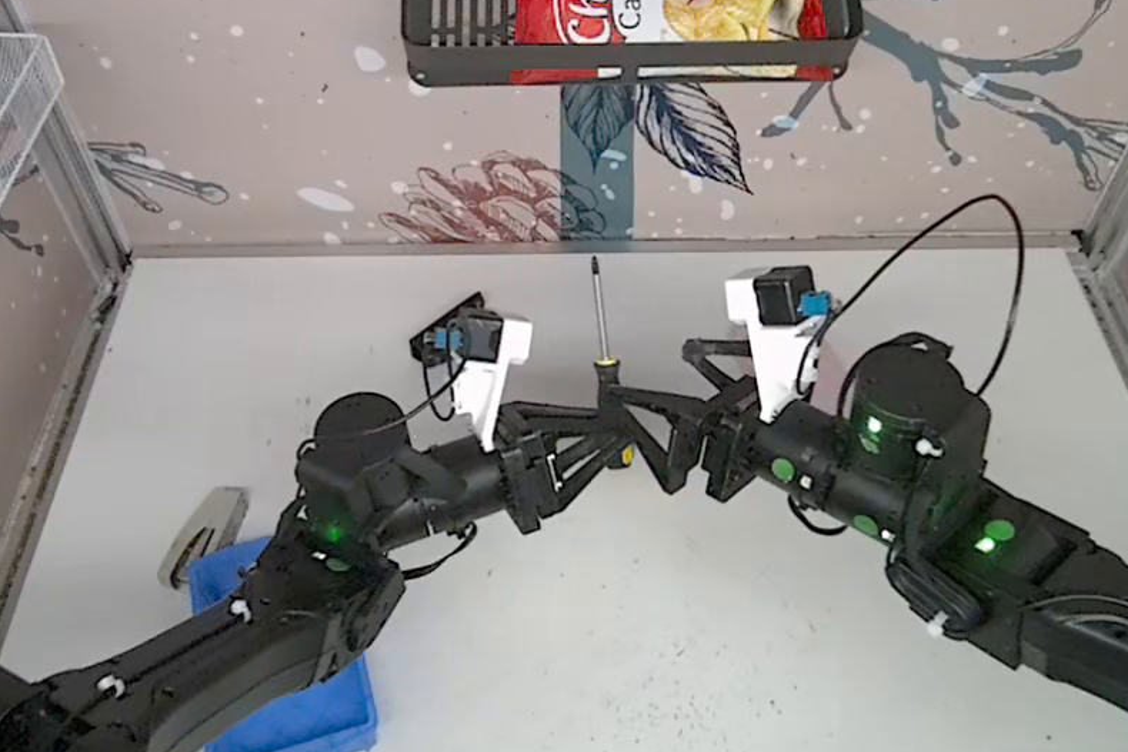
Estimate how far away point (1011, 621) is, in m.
0.548
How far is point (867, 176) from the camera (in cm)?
121.2
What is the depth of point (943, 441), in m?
0.542
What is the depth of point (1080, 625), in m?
0.523
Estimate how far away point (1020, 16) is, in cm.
105.5
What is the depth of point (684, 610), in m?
0.946
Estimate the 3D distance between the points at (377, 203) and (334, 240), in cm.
7.9
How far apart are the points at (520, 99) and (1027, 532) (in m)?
0.727
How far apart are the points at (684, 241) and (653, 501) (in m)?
0.653
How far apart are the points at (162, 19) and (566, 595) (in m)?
0.706
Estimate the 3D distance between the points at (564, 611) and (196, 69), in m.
0.670
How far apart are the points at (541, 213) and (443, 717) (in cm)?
60.3
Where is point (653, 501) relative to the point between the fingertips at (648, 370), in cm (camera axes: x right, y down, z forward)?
-0.3, 8.2, -6.1
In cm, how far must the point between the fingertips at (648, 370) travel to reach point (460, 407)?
13.4
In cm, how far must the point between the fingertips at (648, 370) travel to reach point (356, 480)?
22.5
